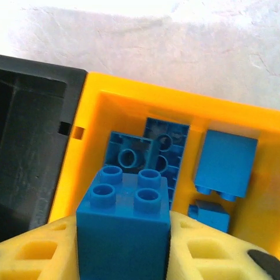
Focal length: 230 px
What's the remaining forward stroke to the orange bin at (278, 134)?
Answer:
0.033 m
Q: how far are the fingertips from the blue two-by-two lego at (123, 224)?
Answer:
0.019 m
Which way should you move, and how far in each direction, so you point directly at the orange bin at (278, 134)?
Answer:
right: 0.077 m, then up: 0.026 m
